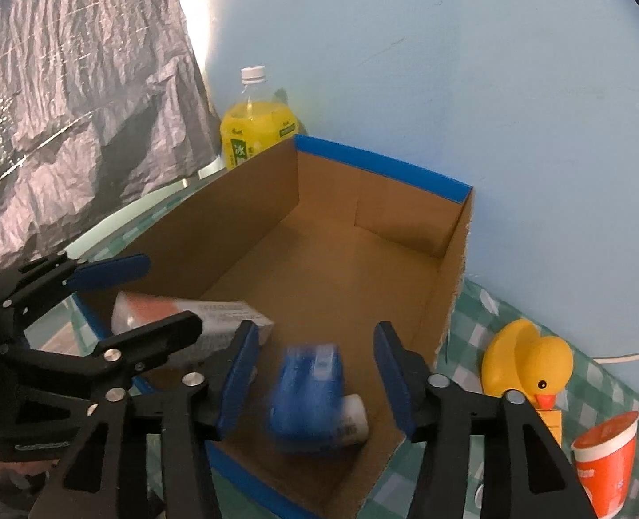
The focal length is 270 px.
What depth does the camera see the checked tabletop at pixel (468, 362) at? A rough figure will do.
The camera is 23 centimeters from the checked tabletop at pixel (468, 362).
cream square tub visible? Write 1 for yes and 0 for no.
0
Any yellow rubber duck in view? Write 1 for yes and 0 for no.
1
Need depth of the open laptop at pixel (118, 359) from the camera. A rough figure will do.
I can't tell, because I don't see any open laptop.
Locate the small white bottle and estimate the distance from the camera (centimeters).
(355, 418), 16 centimeters
